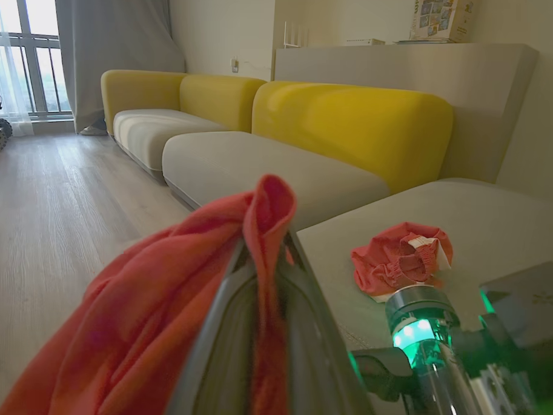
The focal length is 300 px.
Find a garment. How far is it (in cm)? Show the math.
Location: (409, 251)
Edge pixels: (354, 273), (451, 246)
Span in pixels = sqrt((451 - 354)^2 + (273 - 246)^2) = 101 px
True span: about 17.0 cm
Distance from the camera = focal length * true span / span in pixels = 300 * 17.0 / 101 = 50.5 cm
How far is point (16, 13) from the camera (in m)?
2.775
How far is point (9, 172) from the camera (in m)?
1.957
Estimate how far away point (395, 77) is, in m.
1.446
